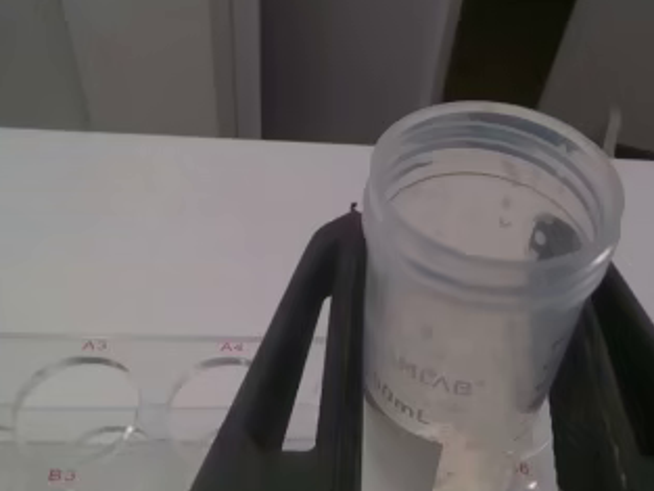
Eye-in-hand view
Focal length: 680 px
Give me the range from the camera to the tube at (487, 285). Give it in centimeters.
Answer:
8.6 centimeters
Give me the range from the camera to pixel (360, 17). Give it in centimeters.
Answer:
97.3 centimeters
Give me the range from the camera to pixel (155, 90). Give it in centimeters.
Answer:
96.2 centimeters
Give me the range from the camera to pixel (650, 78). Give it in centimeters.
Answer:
129.9 centimeters
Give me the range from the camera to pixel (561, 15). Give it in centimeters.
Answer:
189.7 centimeters
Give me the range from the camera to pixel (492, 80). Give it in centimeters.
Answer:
166.2 centimeters
